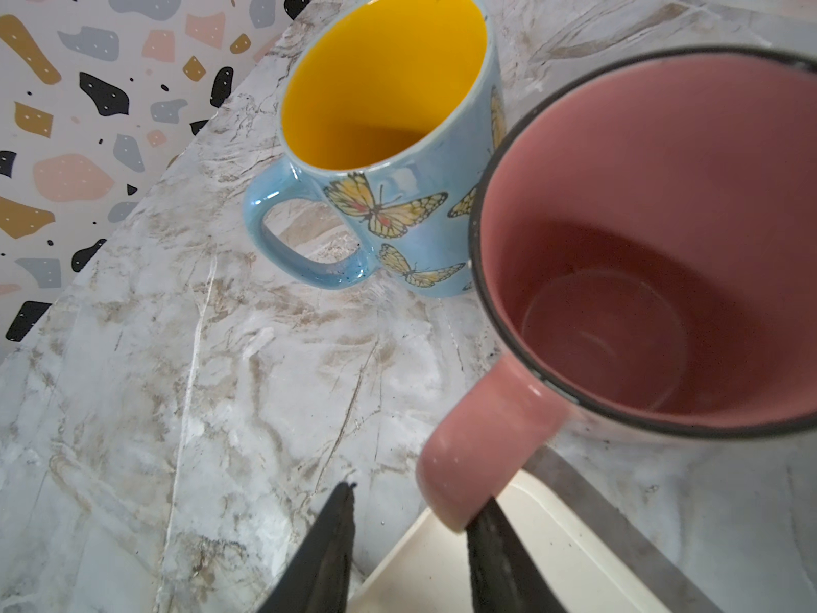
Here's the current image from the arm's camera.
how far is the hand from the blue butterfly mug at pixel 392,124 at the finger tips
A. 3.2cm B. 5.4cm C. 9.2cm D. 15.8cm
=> D
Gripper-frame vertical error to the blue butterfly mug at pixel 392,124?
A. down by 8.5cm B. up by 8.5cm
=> B
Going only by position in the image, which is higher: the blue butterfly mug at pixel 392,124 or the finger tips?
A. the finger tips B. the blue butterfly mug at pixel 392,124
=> B
